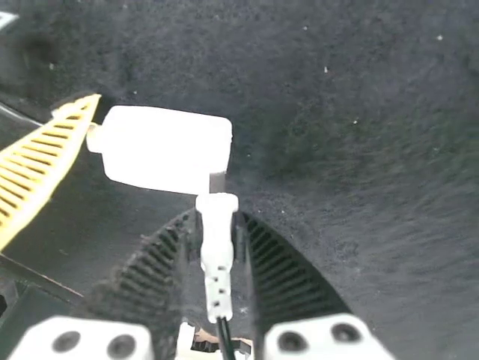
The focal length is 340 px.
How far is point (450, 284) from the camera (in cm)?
19.5
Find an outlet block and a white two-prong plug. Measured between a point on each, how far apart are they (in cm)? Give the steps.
Outlet block: pixel (166, 148), depth ≈ 12.9 cm
White two-prong plug: pixel (218, 259), depth ≈ 12.2 cm
Offset in the image plane ≈ 4.5 cm
Depth offset = 12.9 - 12.2 = 0.7 cm
Distance = sqrt(offset in the image plane^2 + depth offset^2) = sqrt(4.5^2 + 0.7^2) = 4.6 cm
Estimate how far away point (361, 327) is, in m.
0.077
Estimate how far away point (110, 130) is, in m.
0.131
